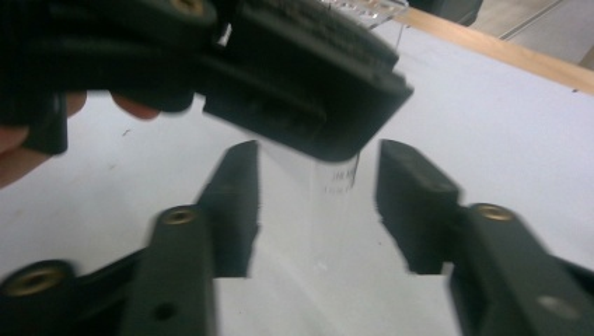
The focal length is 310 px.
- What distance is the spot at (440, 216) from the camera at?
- Approximately 92 mm.
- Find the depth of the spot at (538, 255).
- Approximately 70 mm.
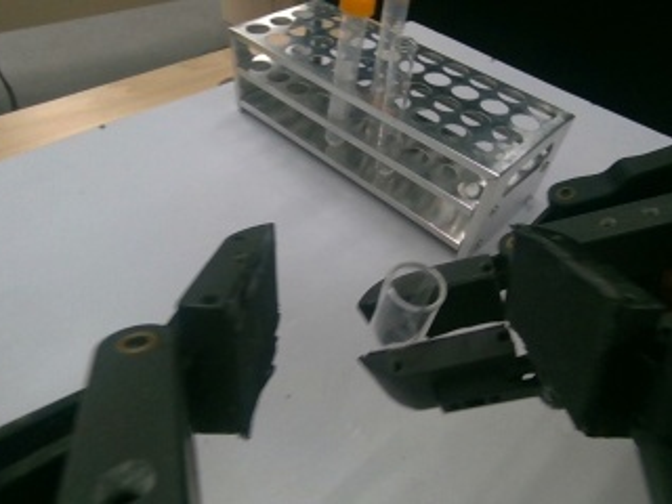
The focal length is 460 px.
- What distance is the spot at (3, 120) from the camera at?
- Approximately 411 mm.
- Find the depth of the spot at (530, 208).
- Approximately 345 mm.
